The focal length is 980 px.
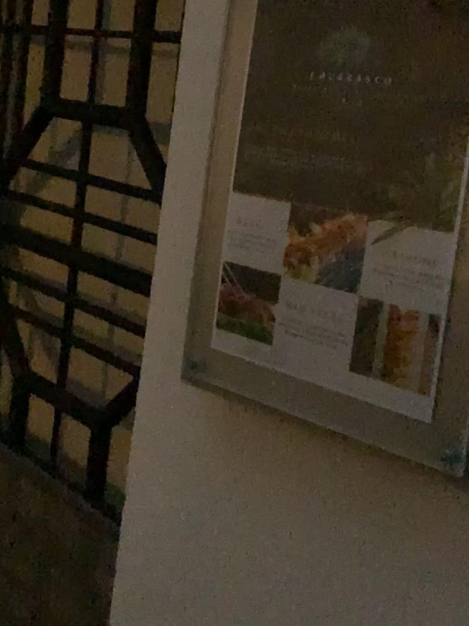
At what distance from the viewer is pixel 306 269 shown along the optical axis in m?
1.07

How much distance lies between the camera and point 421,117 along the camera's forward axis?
0.96 meters

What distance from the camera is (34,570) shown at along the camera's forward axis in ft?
7.08

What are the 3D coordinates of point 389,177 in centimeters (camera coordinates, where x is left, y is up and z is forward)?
(-16, 14, 99)

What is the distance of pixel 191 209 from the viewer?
121cm

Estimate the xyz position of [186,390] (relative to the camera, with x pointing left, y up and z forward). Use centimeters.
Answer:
(6, -10, 125)

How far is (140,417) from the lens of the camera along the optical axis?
132 cm

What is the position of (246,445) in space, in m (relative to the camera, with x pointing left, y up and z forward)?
(-0.01, -0.16, 1.21)

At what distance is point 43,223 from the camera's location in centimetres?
233

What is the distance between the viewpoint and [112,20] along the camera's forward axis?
2.12m

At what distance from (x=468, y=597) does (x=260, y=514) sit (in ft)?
0.89

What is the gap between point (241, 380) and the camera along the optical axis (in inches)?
45.1

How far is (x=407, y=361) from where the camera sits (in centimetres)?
100
